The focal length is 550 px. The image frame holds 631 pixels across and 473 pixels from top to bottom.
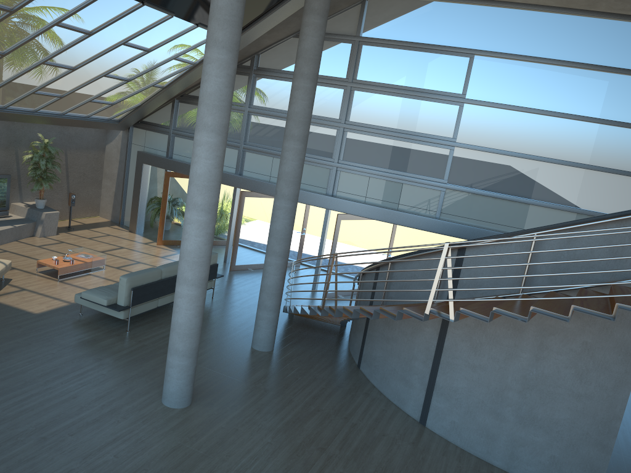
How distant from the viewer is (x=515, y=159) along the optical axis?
36.4 ft

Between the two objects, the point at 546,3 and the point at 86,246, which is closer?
the point at 546,3

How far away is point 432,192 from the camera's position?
1167 cm

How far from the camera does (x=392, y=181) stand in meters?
11.9

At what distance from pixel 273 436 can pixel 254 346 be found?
2.53 m

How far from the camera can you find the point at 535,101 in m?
10.8

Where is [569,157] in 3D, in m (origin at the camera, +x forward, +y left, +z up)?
(10.84, -5.04, 1.57)

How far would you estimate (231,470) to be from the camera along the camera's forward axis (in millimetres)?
5881

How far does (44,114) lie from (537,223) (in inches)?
438

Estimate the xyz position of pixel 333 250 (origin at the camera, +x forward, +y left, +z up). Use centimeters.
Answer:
(1208, -39, -31)

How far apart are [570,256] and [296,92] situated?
447 cm

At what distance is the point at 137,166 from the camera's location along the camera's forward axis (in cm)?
1500

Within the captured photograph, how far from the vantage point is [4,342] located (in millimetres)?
7825

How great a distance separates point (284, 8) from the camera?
10665mm

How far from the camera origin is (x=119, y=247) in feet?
44.6

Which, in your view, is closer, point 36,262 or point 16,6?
point 16,6

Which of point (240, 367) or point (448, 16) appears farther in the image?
point (448, 16)

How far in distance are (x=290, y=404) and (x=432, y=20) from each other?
322 inches

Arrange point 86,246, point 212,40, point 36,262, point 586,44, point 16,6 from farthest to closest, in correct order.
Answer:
point 86,246
point 36,262
point 586,44
point 16,6
point 212,40

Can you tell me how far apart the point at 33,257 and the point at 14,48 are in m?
4.53

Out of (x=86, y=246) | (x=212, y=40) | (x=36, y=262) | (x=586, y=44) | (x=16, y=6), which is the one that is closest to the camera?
(x=212, y=40)

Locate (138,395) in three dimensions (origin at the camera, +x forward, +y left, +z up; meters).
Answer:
(7.05, 2.28, -2.05)

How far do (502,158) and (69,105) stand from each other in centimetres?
971
